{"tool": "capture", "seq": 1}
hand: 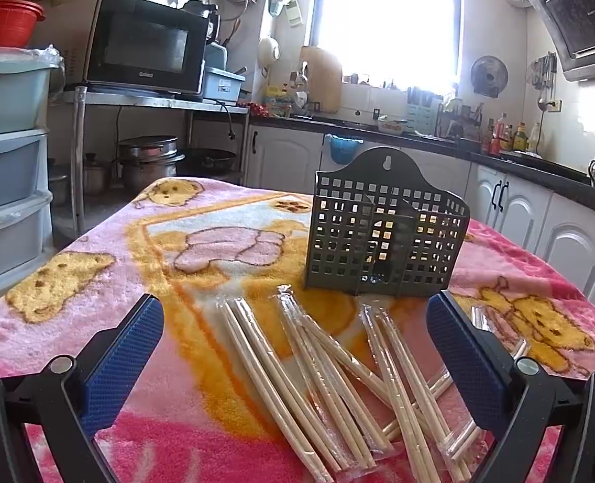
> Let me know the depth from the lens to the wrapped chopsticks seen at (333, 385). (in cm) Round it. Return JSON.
{"answer_cm": 22}
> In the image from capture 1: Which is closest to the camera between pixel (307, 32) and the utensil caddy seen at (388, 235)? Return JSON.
{"answer": "utensil caddy seen at (388, 235)"}
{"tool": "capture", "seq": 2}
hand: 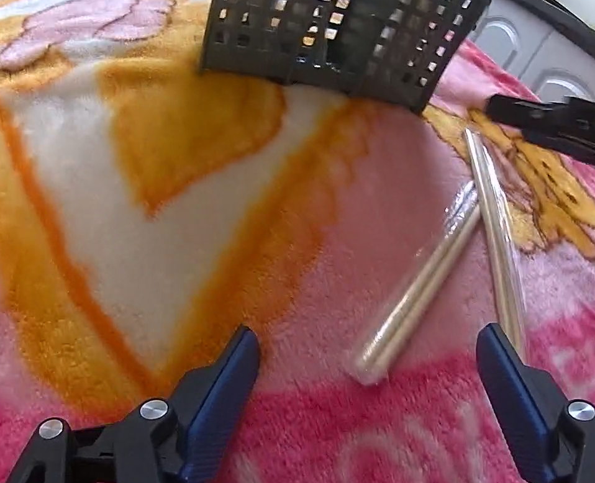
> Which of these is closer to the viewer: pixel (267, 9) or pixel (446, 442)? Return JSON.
{"answer": "pixel (446, 442)"}
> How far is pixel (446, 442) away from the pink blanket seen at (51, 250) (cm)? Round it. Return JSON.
{"answer_cm": 15}
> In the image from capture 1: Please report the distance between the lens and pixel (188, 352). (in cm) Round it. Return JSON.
{"answer_cm": 23}
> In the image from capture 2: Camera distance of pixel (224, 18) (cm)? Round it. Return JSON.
{"answer_cm": 20}
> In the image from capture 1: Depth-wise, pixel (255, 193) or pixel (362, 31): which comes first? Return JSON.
{"answer": "pixel (255, 193)"}
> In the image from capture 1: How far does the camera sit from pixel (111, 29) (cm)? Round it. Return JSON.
{"answer_cm": 59}
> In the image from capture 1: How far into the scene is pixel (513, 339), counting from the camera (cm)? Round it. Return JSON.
{"answer_cm": 28}
